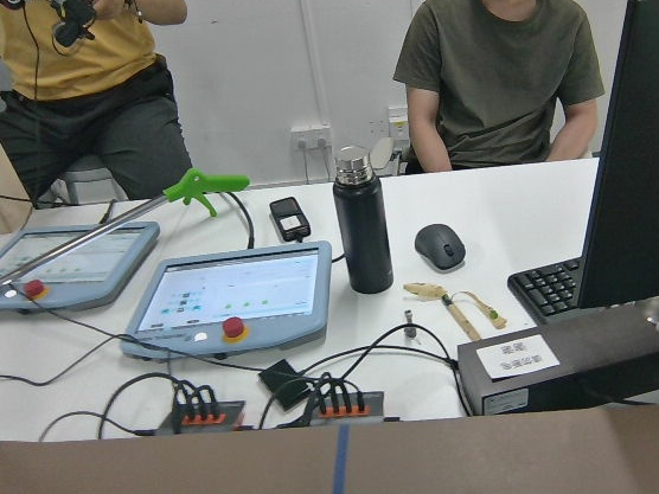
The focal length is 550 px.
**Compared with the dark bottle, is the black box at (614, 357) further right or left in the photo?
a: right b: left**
a

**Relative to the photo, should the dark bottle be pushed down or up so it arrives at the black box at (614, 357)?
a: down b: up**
a

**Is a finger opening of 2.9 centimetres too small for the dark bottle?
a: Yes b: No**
a

